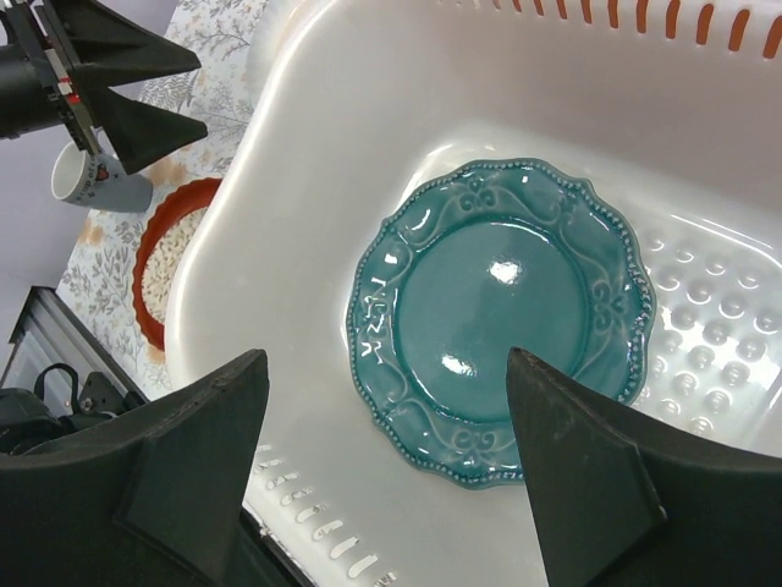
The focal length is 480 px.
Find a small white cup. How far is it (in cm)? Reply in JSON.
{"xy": [88, 180], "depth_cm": 51.0}
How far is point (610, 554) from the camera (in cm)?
7.9
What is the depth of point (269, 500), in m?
0.234
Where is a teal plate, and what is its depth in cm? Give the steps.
Position in the image: (504, 256)
Opposite edges: (370, 407), (626, 222)
Apparent size = √((626 − 370)² + (407 − 222)²) = 316 px
Real size ≈ 19.7 cm
Depth = focal length × real size / apparent size = 480 × 19.7 / 316 = 29.9 cm
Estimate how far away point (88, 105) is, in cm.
32.5
